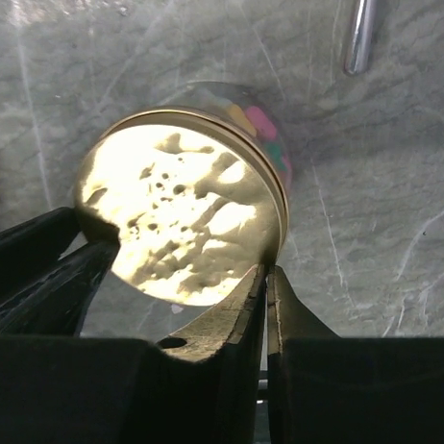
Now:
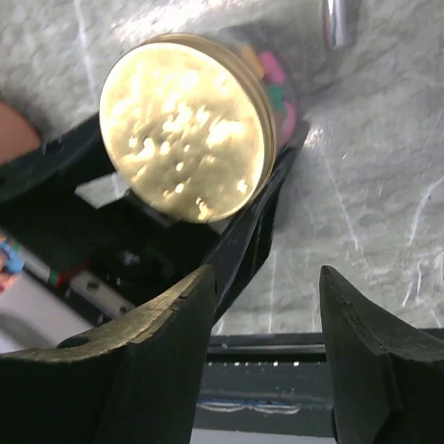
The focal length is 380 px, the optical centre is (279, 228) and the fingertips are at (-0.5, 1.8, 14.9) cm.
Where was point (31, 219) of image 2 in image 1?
out of view
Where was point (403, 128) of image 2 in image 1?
[407, 162]
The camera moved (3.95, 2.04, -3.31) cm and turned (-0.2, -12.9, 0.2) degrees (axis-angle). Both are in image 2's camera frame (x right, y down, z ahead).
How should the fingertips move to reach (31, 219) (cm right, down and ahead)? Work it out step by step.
In image 1: out of view, so can't triangulate
Depth by eye ≈ 18.1 cm
Right of the camera ≈ -12.0 cm
Down from the camera ≈ -0.4 cm
From the fingertips = (right, down, depth) − fingertips = (-12.0, -0.4, 18.1) − (-0.5, 1.8, 14.9) = (-11.5, -2.2, 3.2) cm
If I closed now, would that point be between the fingertips? no
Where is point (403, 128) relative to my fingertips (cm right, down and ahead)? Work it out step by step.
In image 1: (407, 162)
Lens distortion: small
Without the rotation = (407, 162) rotated by (0.2, 12.9, -0.2) degrees = (512, 153)
Parallax in x = 512 − 403 = 109 px
Pixels from centre = 512 − 279 = 233 px
Depth = (focal length × move right − pixels from centre × move ahead) / parallax = (380 × 3.95 − 233 × (-3.31)) / 109 = (1501 − (-771.23)) / 109 = 2272.23 / 109 = 20.8 cm
Right of the camera = (x − centre x) × depth / focal length = (403 − 279) × 20.8 / 380 = 6.8 cm
Down from the camera = (y − centre y) × depth / focal length = (128 − 228) × 20.8 / 380 = -5.5 cm
From the fingertips = (right, down, depth) − fingertips = (6.8, -5.5, 20.8) − (-0.5, 1.8, 14.9) = (7.3, -7.3, 5.9) cm
If I closed now, would that point be between the fingertips? no
